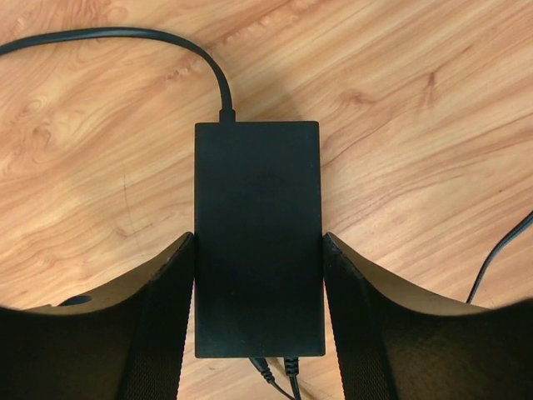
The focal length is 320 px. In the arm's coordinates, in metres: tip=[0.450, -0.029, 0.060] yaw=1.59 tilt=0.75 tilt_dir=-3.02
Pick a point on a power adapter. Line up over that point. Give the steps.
Power adapter: at (258, 191)
Spot straight below the gripper: (260, 242)
Error right in the image ~ -0.001 m
Error up in the image ~ 0.024 m
Image right, in the arm's axes = (cos(yaw), sin(yaw)) = (cos(1.59), sin(1.59)) = (-0.019, 1.000)
Image up, in the arm's axes = (-sin(yaw), cos(yaw)) = (-1.000, -0.019)
Move = error right * image right + error up * image up = -0.001 * (-0.019, 1.000) + 0.024 * (-1.000, -0.019) = (-0.024, -0.001) m
Goal = tip + move = (0.450, -0.029) + (-0.024, -0.001) = (0.426, -0.030) m
Distance to move = sqrt((-0.024)**2 + (-0.001)**2) = 0.024 m
Lined up to begin with (within 0.02 m)? 0.024 >= 0.02, so no
